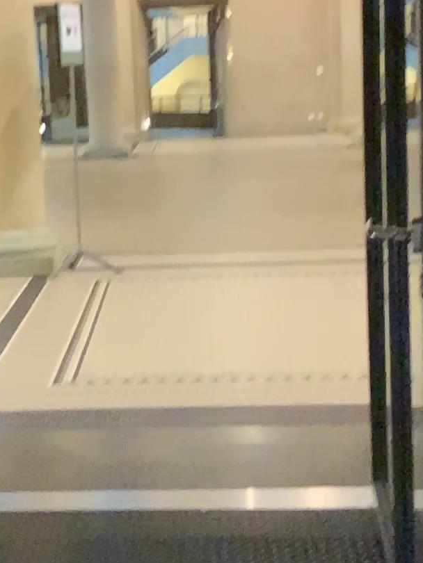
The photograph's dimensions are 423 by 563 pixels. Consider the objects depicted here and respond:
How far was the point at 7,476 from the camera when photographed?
152 inches

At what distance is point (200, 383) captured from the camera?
467cm

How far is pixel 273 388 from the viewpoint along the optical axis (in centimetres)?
461

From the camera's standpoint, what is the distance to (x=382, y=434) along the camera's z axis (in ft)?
11.2

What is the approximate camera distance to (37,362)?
4.92 m

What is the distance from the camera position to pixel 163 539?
131 inches
